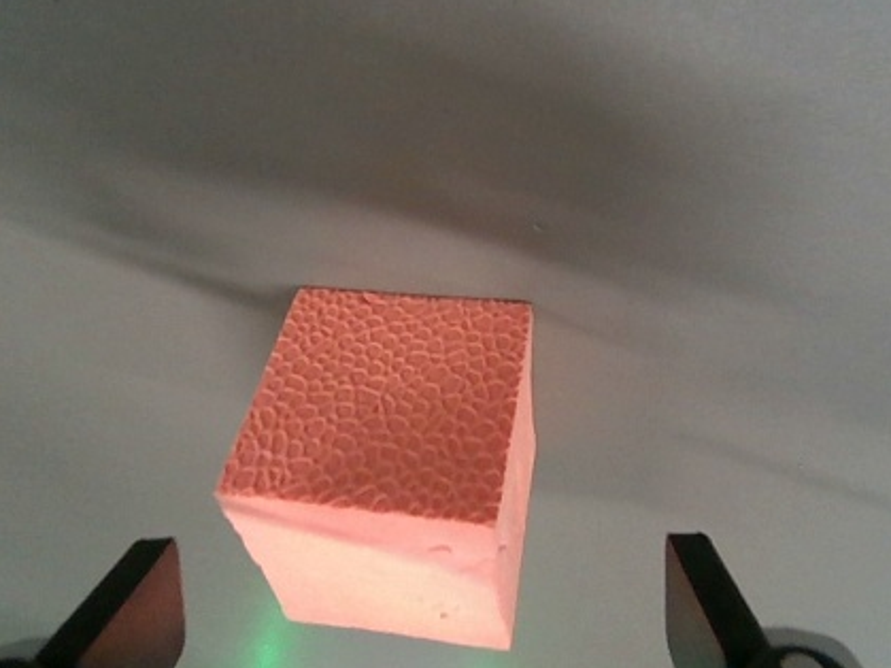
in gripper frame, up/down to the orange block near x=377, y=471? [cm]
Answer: Up 1.5 cm.
